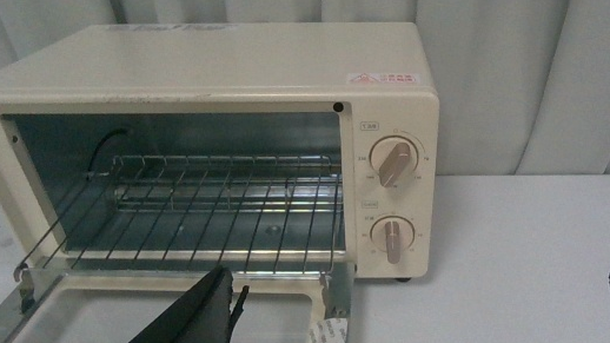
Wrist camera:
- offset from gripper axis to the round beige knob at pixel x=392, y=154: right by 1.1 cm and down by 9.9 cm
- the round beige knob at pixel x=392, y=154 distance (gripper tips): 25.0 cm
